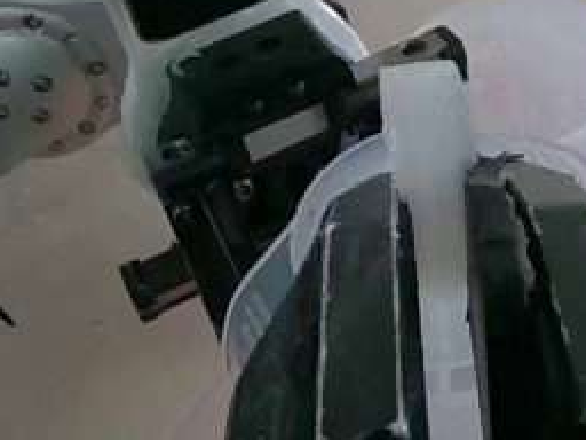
Any idea how far the surface at column 5, row 156 is from the surface at column 545, row 340?
Roughly 26.0 cm.
Any idea how far the surface at column 310, row 294 is from the surface at column 401, row 113?
Roughly 2.6 cm.
Any idea how far the surface at column 440, row 99 is from the surface at column 12, row 35?
Roughly 20.8 cm.
Depth of the surface at column 5, row 156 from the viewer?
It's roughly 29.9 cm from the lens.
Work out how far the surface at column 62, row 120 is from the camera's viewpoint.
29.2 cm from the camera.
What's the distance to the surface at column 545, row 340 from the camera position?
The camera is 6.6 cm from the surface at column 545, row 340.
